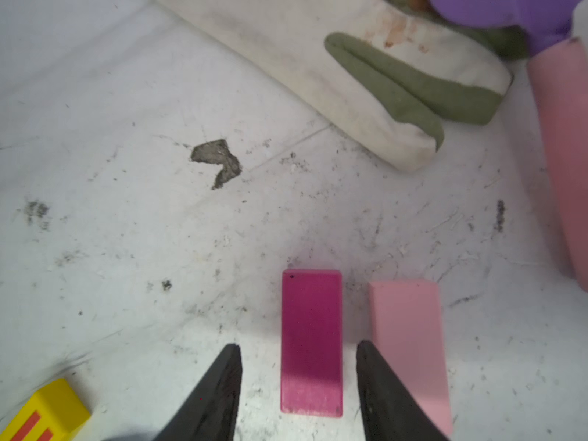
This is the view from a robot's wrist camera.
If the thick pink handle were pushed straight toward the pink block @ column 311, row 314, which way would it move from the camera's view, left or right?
Left.
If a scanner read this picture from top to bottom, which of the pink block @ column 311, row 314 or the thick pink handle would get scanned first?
The thick pink handle.
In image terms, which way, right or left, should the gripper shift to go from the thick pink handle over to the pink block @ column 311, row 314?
Left.
